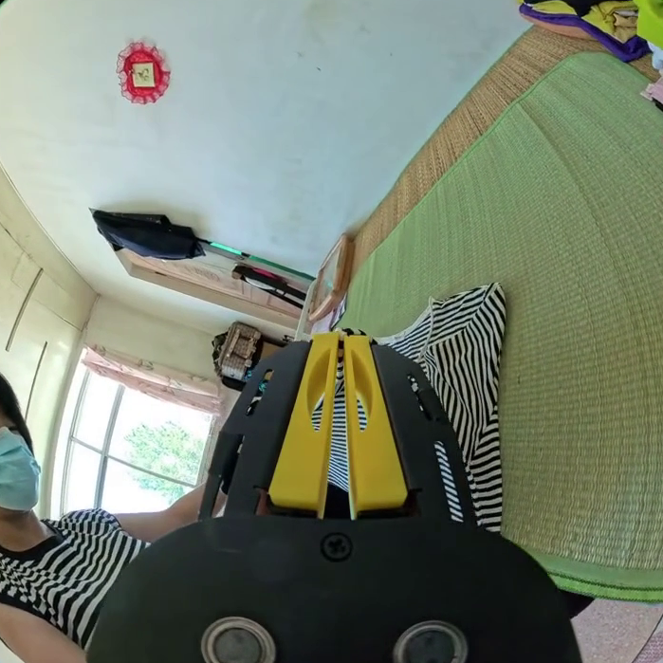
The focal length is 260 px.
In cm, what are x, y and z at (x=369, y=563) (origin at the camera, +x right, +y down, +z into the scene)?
(0.7, 4.5, 4.0)

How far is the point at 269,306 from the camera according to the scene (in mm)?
2462

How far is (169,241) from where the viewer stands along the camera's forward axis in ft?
4.406

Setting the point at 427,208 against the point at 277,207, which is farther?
the point at 277,207

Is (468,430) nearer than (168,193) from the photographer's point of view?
Yes

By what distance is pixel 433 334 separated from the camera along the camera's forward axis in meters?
0.433

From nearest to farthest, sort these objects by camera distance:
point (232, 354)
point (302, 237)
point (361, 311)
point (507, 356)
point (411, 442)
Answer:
point (411, 442)
point (507, 356)
point (361, 311)
point (302, 237)
point (232, 354)

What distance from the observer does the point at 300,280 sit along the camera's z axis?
1.683m

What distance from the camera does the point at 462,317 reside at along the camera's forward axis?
378 millimetres

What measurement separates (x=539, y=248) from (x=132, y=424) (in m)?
4.130

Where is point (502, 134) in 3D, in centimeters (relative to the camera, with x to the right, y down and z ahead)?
(34.1, -40.3, 38.2)

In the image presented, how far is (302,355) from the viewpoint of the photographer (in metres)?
0.102

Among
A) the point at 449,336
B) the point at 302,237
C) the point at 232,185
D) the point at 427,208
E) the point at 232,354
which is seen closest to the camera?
the point at 449,336

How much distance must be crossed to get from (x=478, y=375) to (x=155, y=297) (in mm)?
3113

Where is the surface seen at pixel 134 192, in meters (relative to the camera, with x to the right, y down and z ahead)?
(-1.093, -0.776, 1.119)

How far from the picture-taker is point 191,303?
2.500 metres

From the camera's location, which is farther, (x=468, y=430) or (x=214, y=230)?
(x=214, y=230)

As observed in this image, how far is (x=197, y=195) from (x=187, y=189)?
6.4 cm

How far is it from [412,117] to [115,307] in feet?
12.723

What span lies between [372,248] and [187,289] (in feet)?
6.599

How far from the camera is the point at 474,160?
46.0cm

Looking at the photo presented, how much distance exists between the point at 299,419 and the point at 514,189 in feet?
1.598

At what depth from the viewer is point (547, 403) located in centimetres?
21.3
